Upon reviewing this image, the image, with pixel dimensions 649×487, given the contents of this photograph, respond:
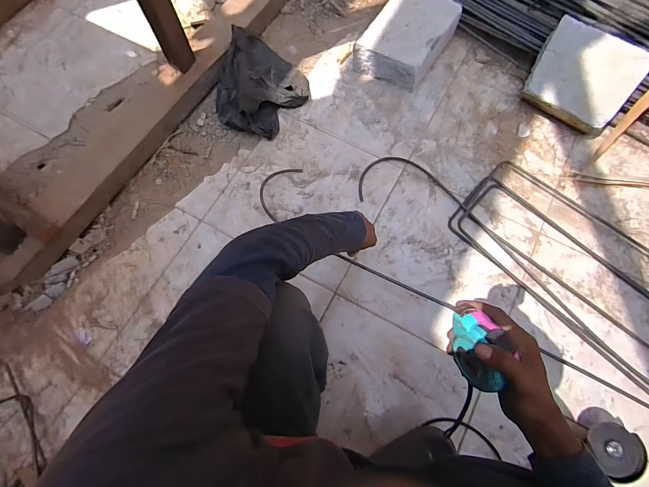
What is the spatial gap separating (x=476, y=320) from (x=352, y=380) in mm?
456

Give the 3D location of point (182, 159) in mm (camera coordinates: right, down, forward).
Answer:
(-399, -235, 970)

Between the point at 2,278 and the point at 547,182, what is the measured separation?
4.557 feet

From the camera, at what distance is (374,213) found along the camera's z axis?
886 mm

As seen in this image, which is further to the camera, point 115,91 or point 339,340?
point 115,91

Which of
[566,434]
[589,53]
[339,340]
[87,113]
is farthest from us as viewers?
[87,113]

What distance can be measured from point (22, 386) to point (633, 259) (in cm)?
147.4

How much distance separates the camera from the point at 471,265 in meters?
0.826

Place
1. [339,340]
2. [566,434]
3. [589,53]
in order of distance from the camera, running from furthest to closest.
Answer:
[589,53] > [339,340] > [566,434]

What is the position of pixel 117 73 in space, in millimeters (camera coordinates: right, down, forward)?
(-627, -516, 1065)

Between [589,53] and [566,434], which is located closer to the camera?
[566,434]

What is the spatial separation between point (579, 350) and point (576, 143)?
0.585m

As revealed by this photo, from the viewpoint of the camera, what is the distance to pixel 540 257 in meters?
0.841

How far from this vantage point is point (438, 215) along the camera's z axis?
2.870ft

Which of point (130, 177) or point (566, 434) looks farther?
point (130, 177)

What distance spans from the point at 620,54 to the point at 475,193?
1.608 feet

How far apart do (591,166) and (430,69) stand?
564mm

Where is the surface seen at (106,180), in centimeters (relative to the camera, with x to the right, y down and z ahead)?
(-54.8, -15.7, 87.4)

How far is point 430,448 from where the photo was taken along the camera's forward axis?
2.158 feet

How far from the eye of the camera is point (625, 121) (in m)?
0.904

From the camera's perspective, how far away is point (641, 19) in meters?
0.975

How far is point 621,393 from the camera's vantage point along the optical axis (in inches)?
27.78

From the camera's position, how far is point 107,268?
0.853 m
